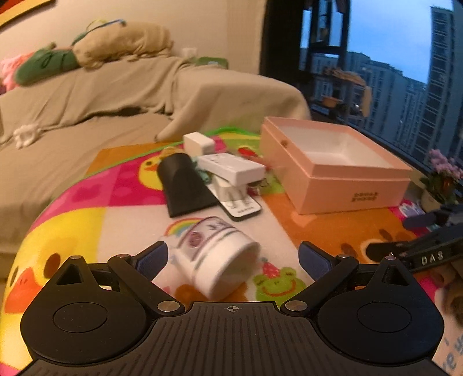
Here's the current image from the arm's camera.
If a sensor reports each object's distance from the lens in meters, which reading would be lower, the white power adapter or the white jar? the white jar
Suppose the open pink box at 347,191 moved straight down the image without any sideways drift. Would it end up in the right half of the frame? yes
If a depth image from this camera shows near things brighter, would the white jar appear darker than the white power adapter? no
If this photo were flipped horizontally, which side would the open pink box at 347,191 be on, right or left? left
